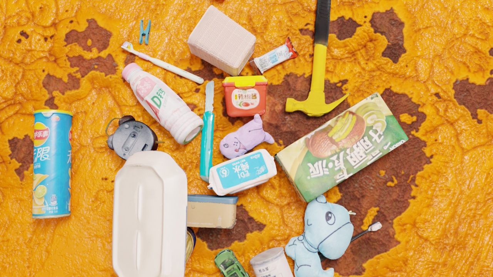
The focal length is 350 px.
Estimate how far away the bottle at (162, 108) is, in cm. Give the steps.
Edge pixels: (126, 66), (195, 136)
True span ≈ 20.2 cm
Apparent span = √((195 − 126)² + (136 − 66)²) = 98 px
Distance = focal length × true span / apparent span = 350 × 20.2 / 98 = 72.1 cm
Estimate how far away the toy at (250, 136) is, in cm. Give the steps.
Edge pixels: (222, 154), (263, 129)
True span ≈ 9.8 cm
Apparent span = √((263 − 222)² + (154 − 129)²) = 48 px
Distance = focal length × true span / apparent span = 350 × 9.8 / 48 = 71.5 cm
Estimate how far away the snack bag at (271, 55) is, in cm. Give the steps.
Edge pixels: (253, 70), (293, 46)
True span ≈ 9.7 cm
Apparent span = √((293 − 253)² + (70 − 46)²) = 47 px
Distance = focal length × true span / apparent span = 350 × 9.7 / 47 = 72.2 cm
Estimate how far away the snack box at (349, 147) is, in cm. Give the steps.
Edge pixels: (288, 179), (392, 114)
True span ≈ 24.5 cm
Apparent span = √((392 − 288)² + (179 − 114)²) = 123 px
Distance = focal length × true span / apparent span = 350 × 24.5 / 123 = 69.7 cm
